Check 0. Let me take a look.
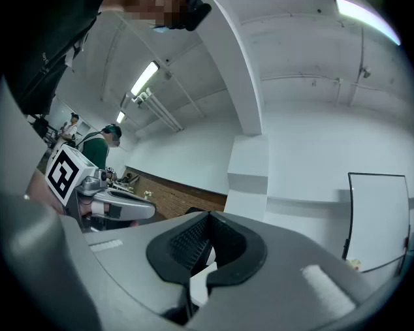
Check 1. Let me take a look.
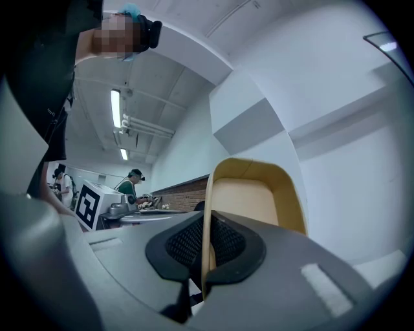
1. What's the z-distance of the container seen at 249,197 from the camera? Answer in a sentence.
Seen from the camera, the container seen at 249,197 lies at a depth of 0.14 m.
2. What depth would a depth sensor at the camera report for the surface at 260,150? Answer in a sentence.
From the lens, the surface at 260,150 is about 0.54 m away.
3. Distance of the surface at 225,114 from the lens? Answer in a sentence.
The camera is separated from the surface at 225,114 by 0.61 m.
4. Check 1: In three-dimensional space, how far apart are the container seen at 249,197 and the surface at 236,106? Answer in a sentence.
The real-world distance between the container seen at 249,197 and the surface at 236,106 is approximately 0.57 m.
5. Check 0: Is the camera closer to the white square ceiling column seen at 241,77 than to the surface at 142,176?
yes
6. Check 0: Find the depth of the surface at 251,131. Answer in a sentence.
Along the camera's viewing axis, the surface at 251,131 is 1.05 m out.
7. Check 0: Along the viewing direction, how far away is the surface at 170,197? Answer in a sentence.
The camera sees the surface at 170,197 at a depth of 1.76 m.
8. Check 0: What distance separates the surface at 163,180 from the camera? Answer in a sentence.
From the lens, the surface at 163,180 is about 2.12 m away.
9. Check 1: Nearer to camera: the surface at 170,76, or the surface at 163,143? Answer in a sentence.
Of the surface at 170,76 and the surface at 163,143, the one in front from the camera's view is the surface at 170,76.
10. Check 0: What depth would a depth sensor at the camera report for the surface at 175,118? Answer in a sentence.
Seen from the camera, the surface at 175,118 lies at a depth of 2.61 m.
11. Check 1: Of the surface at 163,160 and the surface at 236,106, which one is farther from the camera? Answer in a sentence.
Out of the surface at 236,106 and the surface at 163,160, the one further from the camera is the surface at 163,160.
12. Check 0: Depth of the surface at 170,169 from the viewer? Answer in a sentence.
The camera sees the surface at 170,169 at a depth of 1.95 m.
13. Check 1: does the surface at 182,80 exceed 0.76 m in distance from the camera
yes
